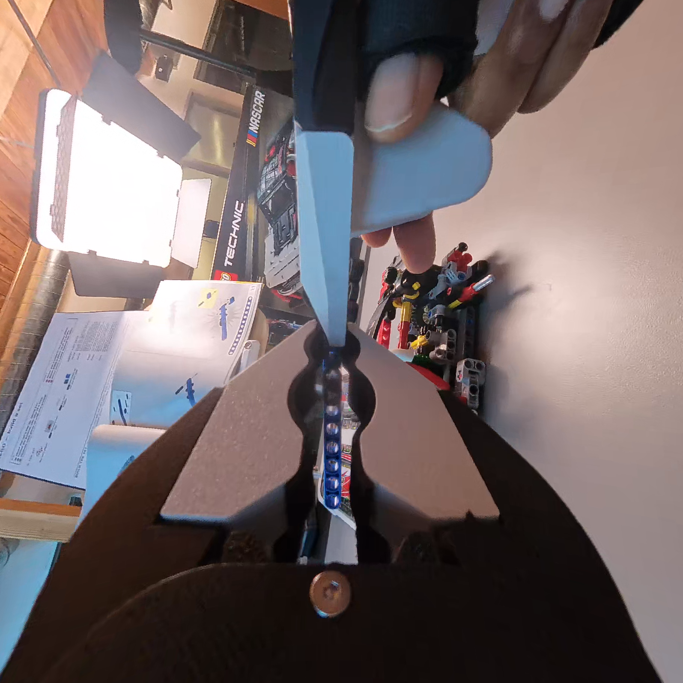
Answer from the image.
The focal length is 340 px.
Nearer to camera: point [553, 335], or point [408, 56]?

Point [408, 56] sits closer.

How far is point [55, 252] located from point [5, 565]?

Looks like 283.1cm.

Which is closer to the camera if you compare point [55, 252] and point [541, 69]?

Point [541, 69], by the look of it.

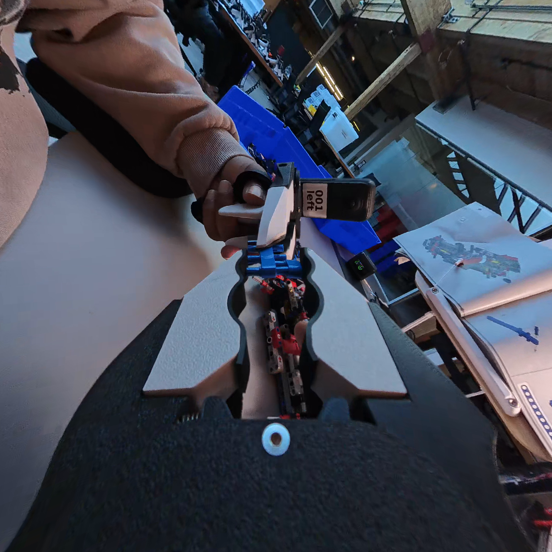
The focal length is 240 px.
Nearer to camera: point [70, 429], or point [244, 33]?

Point [70, 429] sits closer.

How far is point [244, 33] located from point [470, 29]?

Looks like 375.1cm.

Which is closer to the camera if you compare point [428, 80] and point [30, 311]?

Point [30, 311], by the look of it.

